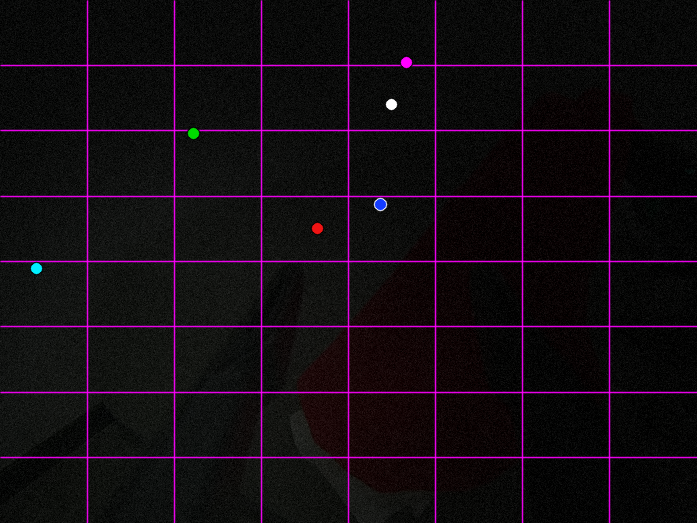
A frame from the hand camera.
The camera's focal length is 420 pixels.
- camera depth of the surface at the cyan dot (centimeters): 49.5
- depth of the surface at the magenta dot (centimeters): 120.3
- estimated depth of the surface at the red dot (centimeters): 59.6
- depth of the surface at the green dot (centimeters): 62.4
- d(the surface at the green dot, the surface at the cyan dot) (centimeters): 26.7
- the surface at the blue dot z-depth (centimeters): 70.2
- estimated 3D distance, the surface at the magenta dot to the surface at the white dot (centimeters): 13.0
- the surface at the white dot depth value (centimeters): 121.3
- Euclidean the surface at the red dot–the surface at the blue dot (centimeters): 15.3
